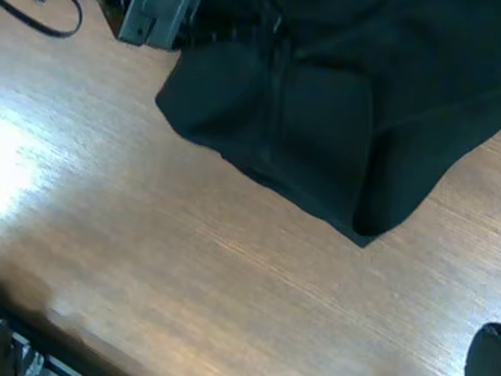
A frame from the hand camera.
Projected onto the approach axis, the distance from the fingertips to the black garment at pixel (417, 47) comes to 239 millimetres.
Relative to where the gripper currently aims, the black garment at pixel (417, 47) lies 109 millimetres right and 13 millimetres up.
